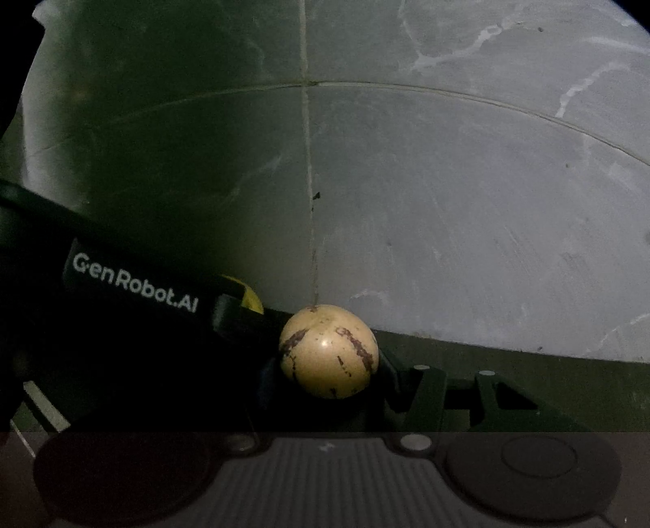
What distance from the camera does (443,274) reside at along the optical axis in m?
0.19

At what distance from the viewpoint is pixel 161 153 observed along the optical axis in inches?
6.94

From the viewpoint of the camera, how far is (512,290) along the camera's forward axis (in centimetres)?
17.8

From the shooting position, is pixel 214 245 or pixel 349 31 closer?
pixel 349 31

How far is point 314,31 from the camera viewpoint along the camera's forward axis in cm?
11.3

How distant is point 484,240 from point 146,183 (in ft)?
0.80

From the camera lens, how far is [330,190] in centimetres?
17.0

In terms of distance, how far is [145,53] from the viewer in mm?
127

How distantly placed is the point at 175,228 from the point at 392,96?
7.26 inches

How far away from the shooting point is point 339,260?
0.20 metres

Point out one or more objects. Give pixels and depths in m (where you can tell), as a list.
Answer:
- grey marbled tile floor [447,202]: 0.156 m
- mango [252,300]

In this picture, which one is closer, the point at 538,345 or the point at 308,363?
the point at 308,363

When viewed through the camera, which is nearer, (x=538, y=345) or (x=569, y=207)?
(x=569, y=207)

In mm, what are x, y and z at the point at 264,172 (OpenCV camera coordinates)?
(-41, -66, 172)

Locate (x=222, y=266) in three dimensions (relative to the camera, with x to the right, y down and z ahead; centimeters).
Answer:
(-8.7, -1.3, 22.9)

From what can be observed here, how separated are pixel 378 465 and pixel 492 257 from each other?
159 mm

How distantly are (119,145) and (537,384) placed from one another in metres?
0.37

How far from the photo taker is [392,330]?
0.743 feet
